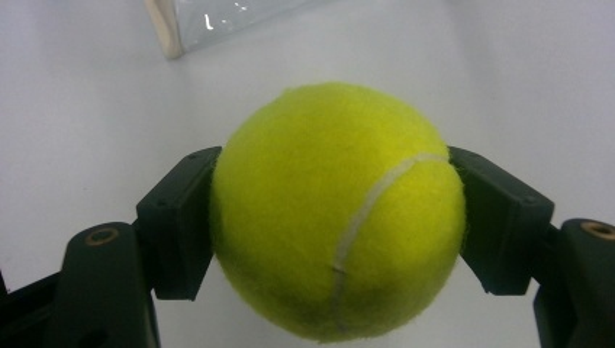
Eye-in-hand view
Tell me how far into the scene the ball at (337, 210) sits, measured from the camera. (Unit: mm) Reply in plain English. Relative to the camera, the ball at (337, 210) sits at a depth of 64 millimetres.
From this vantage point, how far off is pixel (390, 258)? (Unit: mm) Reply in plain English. The range from the camera to pixel (390, 258) is 65 millimetres.
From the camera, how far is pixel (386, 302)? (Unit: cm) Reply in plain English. From the lens, pixel (386, 302) is about 6.8 centimetres away.
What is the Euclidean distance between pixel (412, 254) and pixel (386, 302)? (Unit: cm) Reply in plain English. The actual distance between pixel (412, 254) and pixel (386, 302) is close to 1.2 centimetres.
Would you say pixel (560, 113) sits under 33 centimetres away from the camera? yes
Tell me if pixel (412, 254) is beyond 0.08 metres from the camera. no
